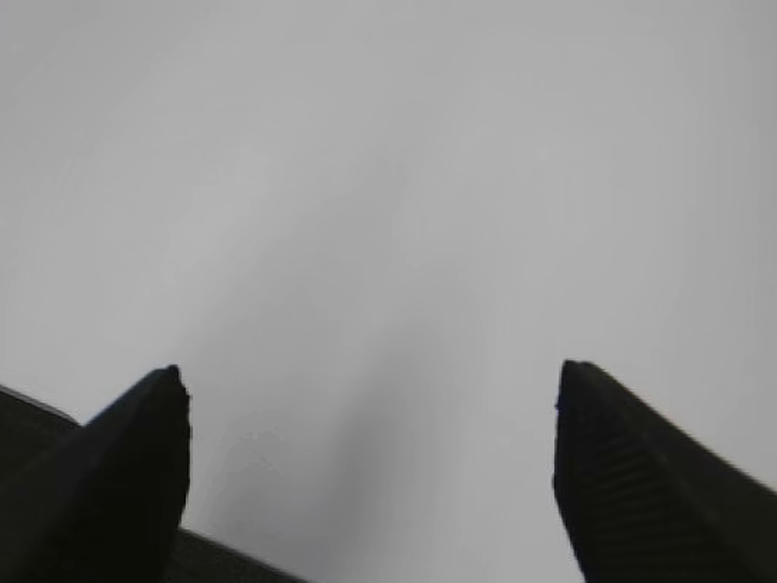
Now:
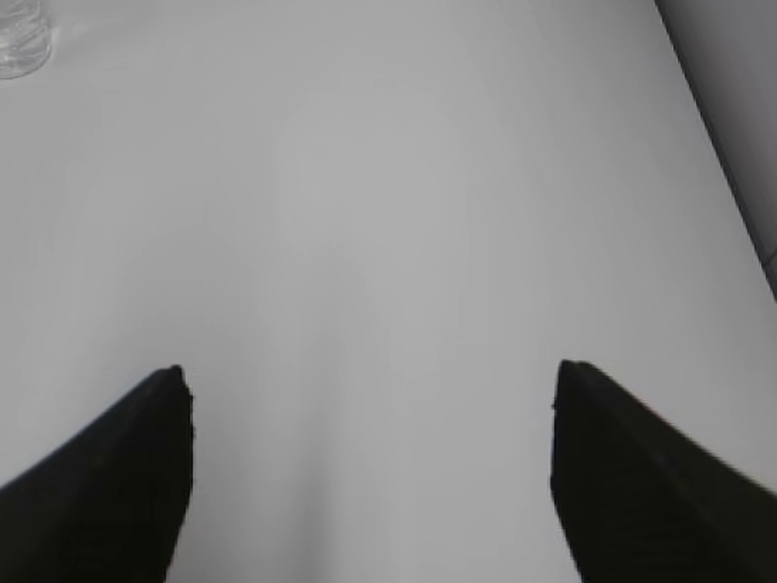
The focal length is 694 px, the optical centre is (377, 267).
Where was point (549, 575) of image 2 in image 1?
out of view
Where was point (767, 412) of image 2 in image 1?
out of view
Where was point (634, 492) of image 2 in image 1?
on the gripper
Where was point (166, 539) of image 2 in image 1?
on the gripper
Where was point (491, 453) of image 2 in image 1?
hidden
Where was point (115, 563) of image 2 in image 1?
on the gripper
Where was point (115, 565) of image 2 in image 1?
on the gripper
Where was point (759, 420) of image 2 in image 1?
out of view
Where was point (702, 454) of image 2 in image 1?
on the gripper
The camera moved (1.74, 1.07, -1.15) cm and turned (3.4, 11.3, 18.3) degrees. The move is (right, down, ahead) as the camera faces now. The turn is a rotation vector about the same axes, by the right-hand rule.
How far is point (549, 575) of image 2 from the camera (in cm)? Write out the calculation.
Match in image 1: out of view, so can't triangulate
Estimated depth ≈ 34.3 cm
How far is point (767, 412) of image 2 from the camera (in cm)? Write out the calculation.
Match in image 1: out of view, so can't triangulate
Estimated depth ≈ 40.9 cm
